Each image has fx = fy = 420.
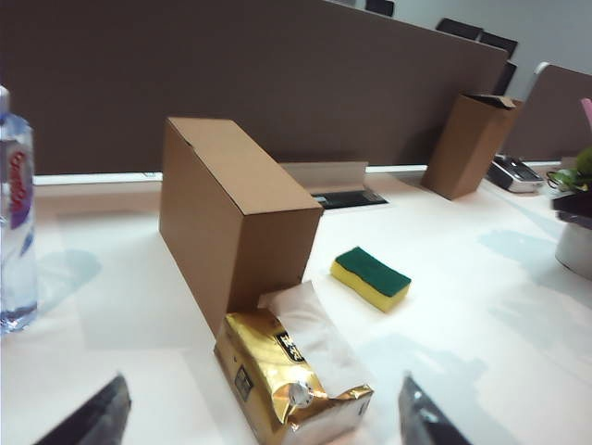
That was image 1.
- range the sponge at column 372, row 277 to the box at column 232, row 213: 28.4 centimetres
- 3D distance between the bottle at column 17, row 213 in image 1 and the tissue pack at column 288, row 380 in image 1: 27.0 centimetres
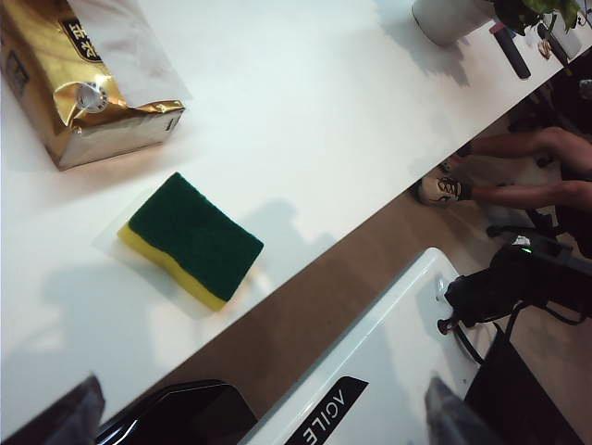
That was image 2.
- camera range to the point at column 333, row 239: 48.5 centimetres
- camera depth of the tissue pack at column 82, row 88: 30.5 centimetres
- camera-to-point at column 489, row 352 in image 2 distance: 57.0 centimetres
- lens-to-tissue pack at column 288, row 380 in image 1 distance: 37.1 centimetres
